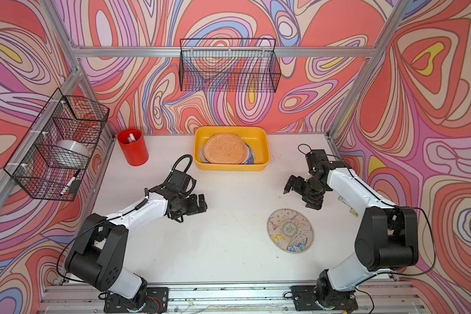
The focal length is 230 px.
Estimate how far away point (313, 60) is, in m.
0.97
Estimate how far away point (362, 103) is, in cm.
103.0
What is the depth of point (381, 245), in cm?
45.8
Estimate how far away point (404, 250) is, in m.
0.46
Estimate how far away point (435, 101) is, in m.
0.68
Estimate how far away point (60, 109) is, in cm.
80.0
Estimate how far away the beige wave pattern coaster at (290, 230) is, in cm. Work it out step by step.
Edge pixels: (290, 209), (290, 252)
True size ~ 16.9 cm
Size in pixels = 252 - 209 = 43 px
Distance = focal length * true size / size in pixels = 230 * 16.9 / 43 = 90.4 cm
